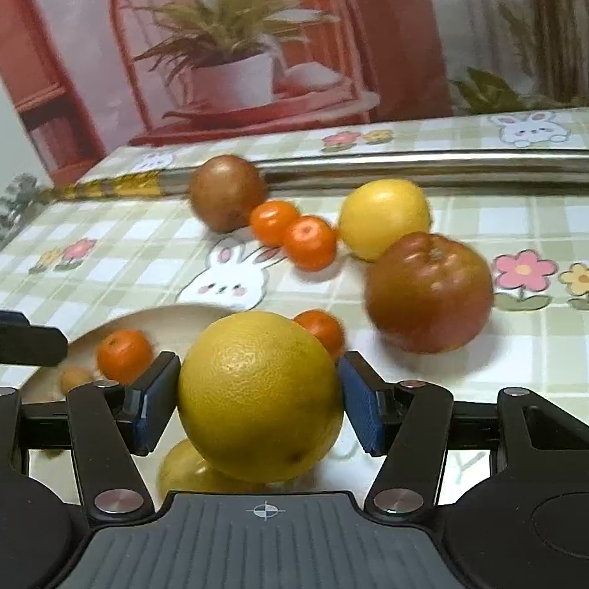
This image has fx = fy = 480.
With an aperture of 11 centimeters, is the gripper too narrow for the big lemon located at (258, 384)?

nope

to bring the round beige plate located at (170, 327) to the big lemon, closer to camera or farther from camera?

closer

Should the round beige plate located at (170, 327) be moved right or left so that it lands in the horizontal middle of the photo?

right

